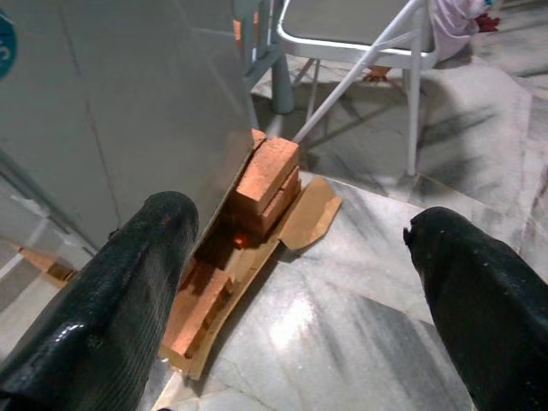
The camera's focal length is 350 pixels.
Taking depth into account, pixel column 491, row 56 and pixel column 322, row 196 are 91 centimeters apart.
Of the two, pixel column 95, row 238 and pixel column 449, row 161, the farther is pixel column 449, row 161.
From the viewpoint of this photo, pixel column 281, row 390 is 70 centimeters away.
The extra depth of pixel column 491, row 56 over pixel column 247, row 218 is 41 centimeters.
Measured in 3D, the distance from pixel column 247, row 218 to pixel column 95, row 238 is 43 centimeters.
